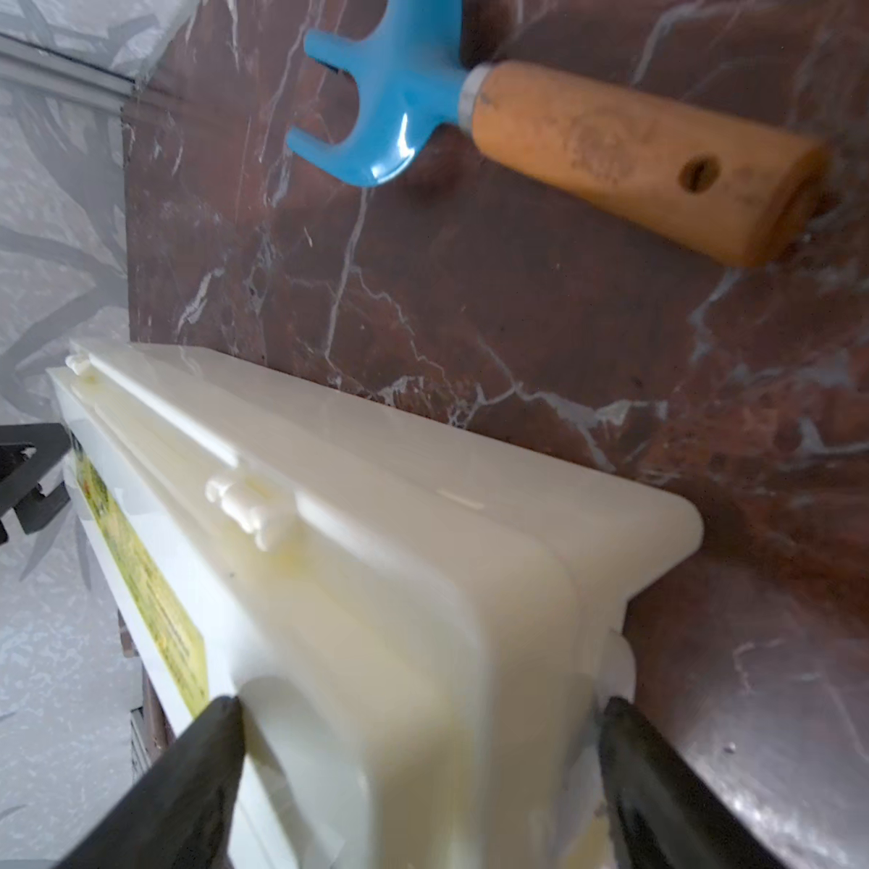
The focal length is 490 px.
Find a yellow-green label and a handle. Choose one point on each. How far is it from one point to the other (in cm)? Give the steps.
Yellow-green label: pixel (192, 665), depth ≈ 11.4 cm
Handle: pixel (713, 179), depth ≈ 9.4 cm
Offset in the image plane ≈ 14.6 cm
Depth offset = 11.4 − 9.4 = 2.0 cm
Total distance = √(offset in the image plane² + depth offset²) = √(14.6² + 2.0²) = 14.7 cm
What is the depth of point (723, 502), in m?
0.11
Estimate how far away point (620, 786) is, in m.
0.07
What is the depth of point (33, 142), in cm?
50.6
